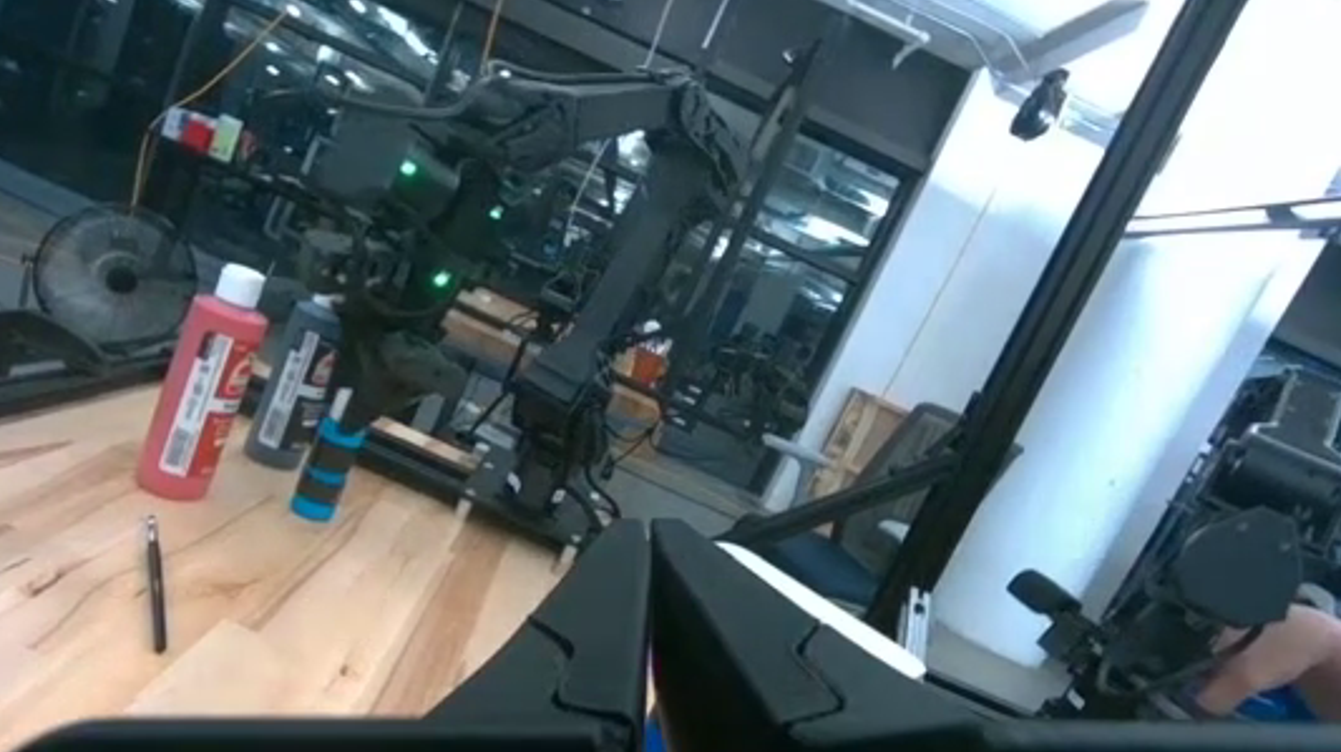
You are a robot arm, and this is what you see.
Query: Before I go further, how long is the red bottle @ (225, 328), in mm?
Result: Estimated 167mm.
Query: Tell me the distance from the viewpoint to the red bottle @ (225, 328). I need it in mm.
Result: Somewhere near 536mm.
